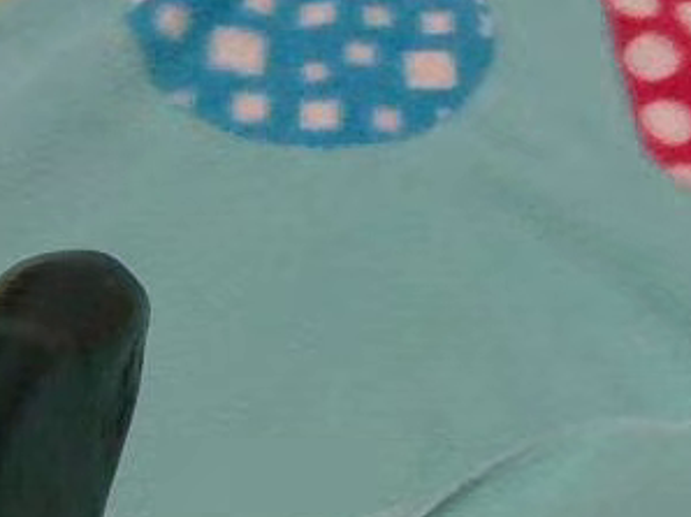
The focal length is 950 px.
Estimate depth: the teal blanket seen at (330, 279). approximately 255 mm
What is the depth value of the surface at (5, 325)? approximately 80 mm
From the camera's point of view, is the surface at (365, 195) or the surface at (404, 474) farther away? the surface at (365, 195)
